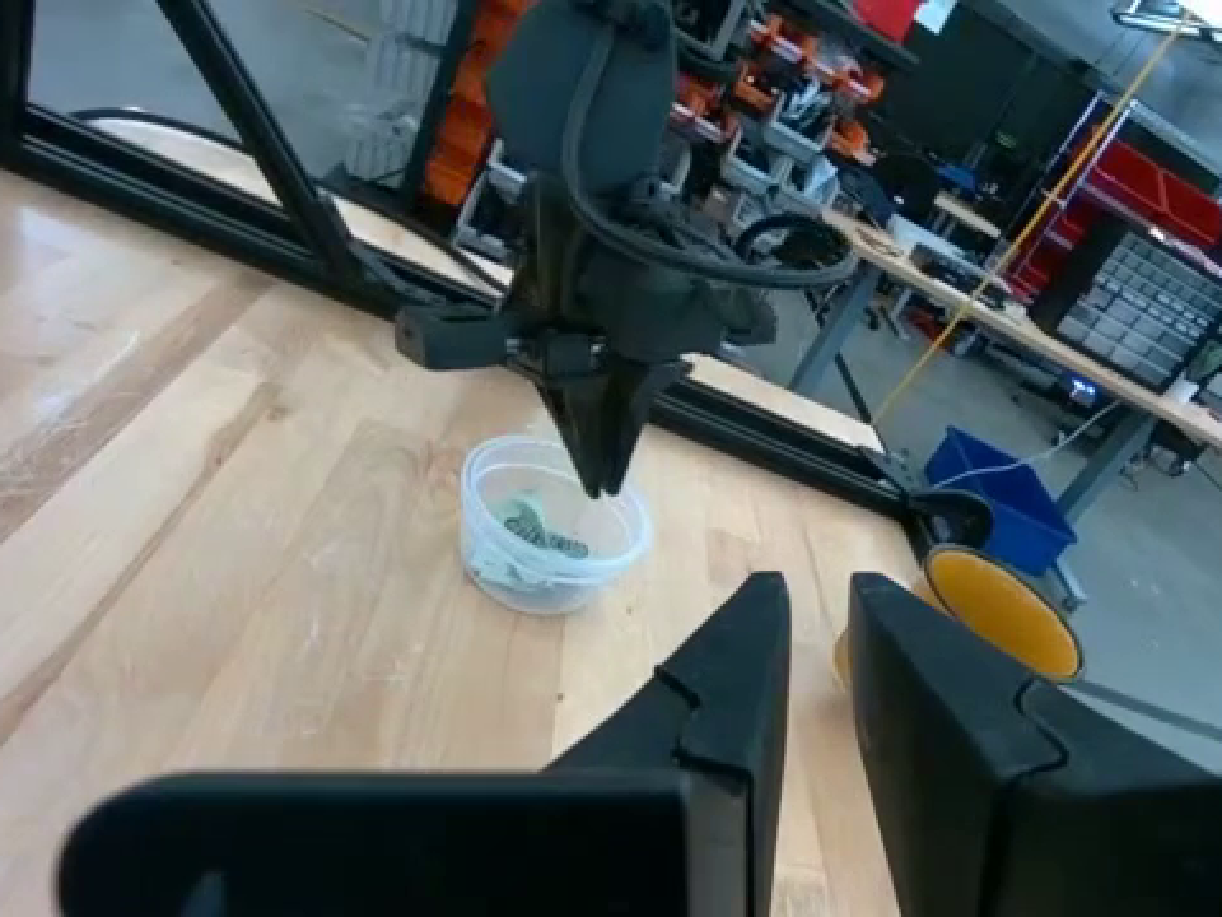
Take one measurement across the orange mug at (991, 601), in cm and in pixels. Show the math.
Actual span ≈ 10.7 cm
Edges: (924, 559), (1080, 659)
Span in pixels = √((1080 - 924)² + (659 - 559)²) = 185 px
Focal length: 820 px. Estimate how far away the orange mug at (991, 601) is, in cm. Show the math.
Distance from the camera = focal length · actual span / span in pixels = 820 · 10.7 / 185 = 47.4 cm
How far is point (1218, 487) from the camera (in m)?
5.382
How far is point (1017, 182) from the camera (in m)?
4.250
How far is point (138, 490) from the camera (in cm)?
37.5
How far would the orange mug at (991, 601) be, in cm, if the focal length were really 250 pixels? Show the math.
Distance from the camera = focal length · actual span / span in pixels = 250 · 10.7 / 185 = 14.5 cm
